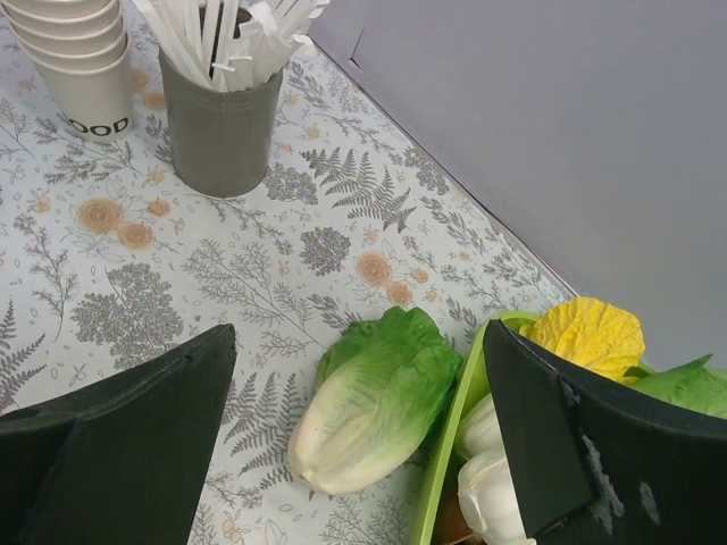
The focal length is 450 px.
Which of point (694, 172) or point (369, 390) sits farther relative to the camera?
point (694, 172)

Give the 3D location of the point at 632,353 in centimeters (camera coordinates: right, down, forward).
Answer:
(24.7, 7.0, 40.7)

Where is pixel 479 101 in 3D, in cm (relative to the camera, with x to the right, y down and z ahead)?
(13.9, -21.2, 53.4)

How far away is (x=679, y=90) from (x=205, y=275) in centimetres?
47.7

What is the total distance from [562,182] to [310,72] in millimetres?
358

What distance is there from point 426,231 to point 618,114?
235mm

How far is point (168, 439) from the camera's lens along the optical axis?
0.099 m

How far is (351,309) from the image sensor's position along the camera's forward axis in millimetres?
484

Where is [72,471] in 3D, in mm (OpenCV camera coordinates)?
(-44, 29, 67)

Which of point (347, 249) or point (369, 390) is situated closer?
point (369, 390)

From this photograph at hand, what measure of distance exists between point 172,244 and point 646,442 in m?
0.460

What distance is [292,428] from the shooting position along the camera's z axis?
0.419 m

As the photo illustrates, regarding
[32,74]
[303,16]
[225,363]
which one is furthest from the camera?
[32,74]

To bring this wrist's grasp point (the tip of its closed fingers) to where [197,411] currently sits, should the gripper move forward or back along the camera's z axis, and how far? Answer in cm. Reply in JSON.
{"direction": "back", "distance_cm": 3.4}

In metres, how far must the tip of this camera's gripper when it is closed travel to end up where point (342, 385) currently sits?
0.235

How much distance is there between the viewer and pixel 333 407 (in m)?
0.365

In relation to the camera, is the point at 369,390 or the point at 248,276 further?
the point at 248,276

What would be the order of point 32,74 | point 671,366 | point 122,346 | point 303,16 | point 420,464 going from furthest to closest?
1. point 671,366
2. point 32,74
3. point 420,464
4. point 122,346
5. point 303,16

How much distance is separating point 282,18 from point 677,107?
36.2 cm

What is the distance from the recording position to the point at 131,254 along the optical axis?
438 mm

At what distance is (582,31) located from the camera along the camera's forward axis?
1.374ft

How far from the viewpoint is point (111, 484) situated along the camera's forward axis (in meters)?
0.077

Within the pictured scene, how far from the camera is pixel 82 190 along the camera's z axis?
44.8 centimetres

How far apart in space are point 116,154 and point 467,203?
42.1cm

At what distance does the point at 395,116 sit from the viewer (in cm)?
62.4

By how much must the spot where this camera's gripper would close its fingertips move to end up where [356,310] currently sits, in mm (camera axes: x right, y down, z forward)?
(-7, 17, 336)

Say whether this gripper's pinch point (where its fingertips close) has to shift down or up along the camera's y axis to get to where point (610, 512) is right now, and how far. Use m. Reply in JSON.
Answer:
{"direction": "down", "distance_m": 0.020}
